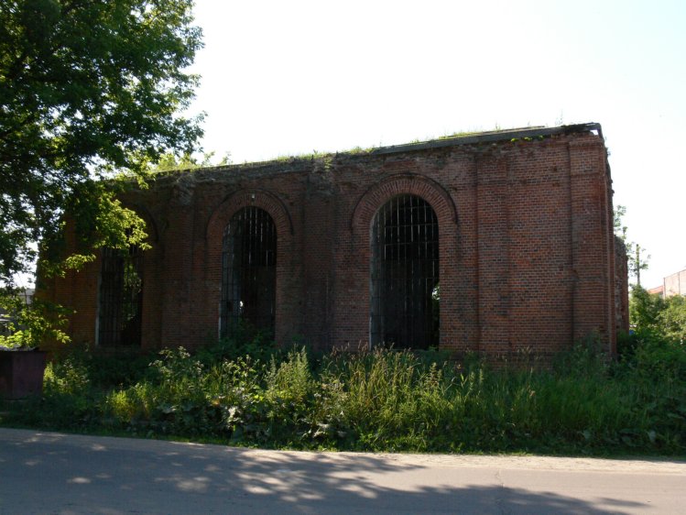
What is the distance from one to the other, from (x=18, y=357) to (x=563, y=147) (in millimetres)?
12840

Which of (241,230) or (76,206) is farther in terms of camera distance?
(241,230)

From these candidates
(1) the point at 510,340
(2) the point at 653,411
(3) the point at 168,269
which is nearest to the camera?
(2) the point at 653,411

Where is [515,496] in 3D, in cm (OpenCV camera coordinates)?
(183, 253, 666)

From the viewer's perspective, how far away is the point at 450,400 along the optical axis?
10.3 metres

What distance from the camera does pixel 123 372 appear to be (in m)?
16.8

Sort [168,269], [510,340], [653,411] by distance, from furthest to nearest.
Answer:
[168,269], [510,340], [653,411]

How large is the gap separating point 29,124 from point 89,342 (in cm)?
764

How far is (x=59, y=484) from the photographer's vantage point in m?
6.96

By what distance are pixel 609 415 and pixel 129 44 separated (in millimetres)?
11499

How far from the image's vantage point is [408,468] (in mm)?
8149

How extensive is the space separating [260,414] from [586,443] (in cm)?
516

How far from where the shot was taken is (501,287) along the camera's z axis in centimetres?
1398

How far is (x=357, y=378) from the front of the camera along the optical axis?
440 inches

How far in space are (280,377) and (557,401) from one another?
476 centimetres

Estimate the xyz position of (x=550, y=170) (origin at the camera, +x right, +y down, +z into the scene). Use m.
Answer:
(4.63, -1.93, 13.96)

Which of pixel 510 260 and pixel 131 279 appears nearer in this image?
pixel 510 260

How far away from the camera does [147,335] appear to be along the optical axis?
58.8 feet

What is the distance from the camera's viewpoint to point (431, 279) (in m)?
15.9

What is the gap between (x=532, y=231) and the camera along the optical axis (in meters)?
14.0

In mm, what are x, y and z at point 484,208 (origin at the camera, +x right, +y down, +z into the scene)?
(3233, -1123, 14377)

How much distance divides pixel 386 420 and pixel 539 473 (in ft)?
9.26
